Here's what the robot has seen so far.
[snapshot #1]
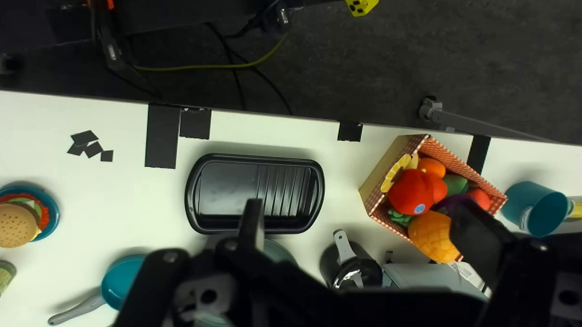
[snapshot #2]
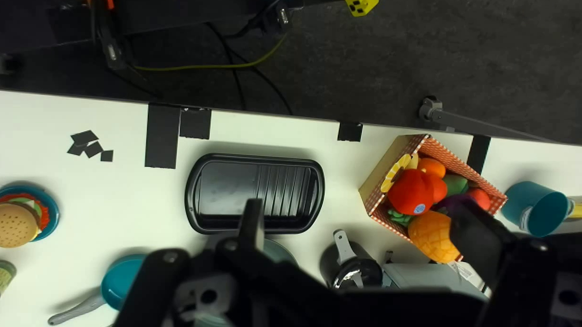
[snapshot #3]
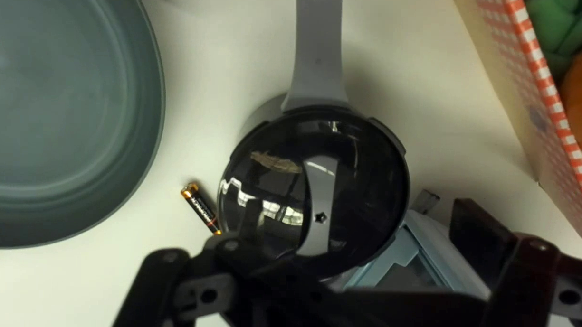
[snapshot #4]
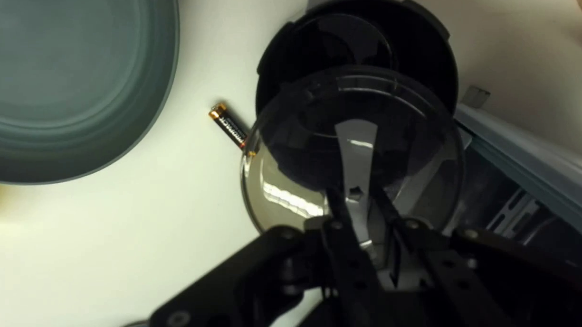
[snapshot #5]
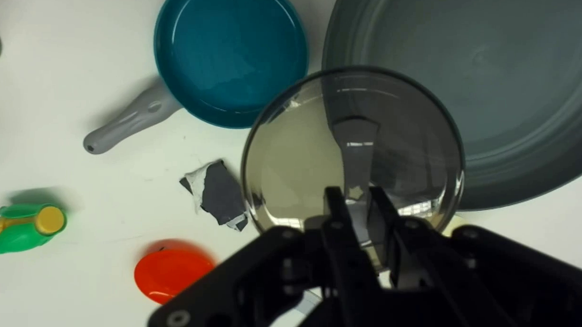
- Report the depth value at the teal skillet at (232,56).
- Depth: 0.28 meters.
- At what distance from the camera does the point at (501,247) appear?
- Approximately 0.11 meters.
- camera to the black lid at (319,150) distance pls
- That's 0.18 meters.
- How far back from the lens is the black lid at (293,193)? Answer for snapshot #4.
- About 0.18 meters from the camera.
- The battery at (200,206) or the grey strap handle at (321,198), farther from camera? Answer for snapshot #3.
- The farther one is the battery.
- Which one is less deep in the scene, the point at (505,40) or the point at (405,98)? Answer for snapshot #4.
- Closer: the point at (405,98)
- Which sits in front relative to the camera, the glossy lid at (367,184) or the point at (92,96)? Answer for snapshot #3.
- The glossy lid at (367,184) is the nearer one.
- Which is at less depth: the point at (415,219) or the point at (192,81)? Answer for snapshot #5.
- The point at (415,219), it seems.
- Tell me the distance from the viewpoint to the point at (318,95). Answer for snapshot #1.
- The point at (318,95) sits about 1.40 meters away.
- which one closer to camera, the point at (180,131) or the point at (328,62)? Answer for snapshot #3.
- the point at (328,62)
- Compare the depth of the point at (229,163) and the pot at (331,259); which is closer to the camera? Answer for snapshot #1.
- The point at (229,163), I think.
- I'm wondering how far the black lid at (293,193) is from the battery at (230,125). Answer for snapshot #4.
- Estimated: 0.11 meters.
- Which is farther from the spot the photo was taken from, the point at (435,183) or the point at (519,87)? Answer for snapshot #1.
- I think the point at (519,87).
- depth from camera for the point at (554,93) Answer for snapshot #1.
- Approximately 1.67 meters.
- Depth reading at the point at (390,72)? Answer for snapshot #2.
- Roughly 1.43 meters.
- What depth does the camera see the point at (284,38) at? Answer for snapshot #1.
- Depth: 1.30 meters.
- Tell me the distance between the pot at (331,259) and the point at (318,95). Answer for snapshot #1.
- ~0.82 meters
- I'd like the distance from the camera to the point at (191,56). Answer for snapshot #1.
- 1.26 meters, roughly.
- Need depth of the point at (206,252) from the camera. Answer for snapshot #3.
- About 0.12 meters from the camera.
